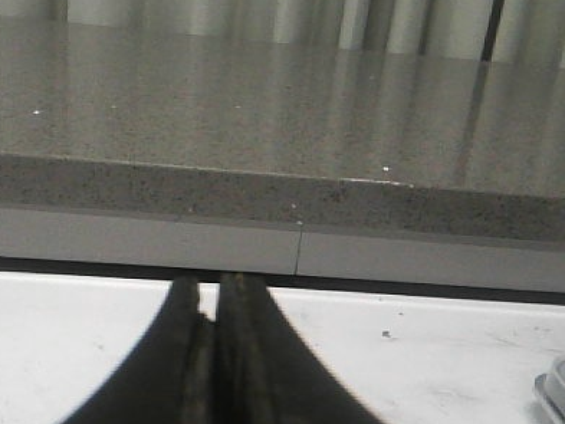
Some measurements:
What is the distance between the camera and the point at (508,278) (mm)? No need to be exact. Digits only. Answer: 596
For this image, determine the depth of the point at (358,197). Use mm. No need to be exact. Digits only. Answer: 538
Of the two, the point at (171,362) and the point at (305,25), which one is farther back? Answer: point at (305,25)
